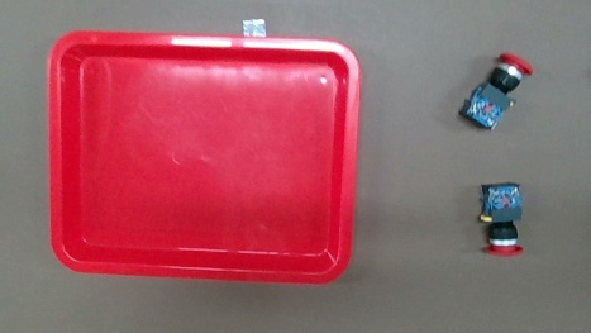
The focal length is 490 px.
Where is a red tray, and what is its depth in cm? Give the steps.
Location: (200, 155)
Opposite edges: (49, 152), (356, 162)
Apparent size = √((356 - 49)² + (162 - 152)²) = 307 px
True size ≈ 33.6 cm
Depth = focal length × true size / apparent size = 490 × 33.6 / 307 = 53.6 cm
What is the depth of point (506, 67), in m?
0.52
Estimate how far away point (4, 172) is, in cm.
57.3
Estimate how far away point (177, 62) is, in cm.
54.2
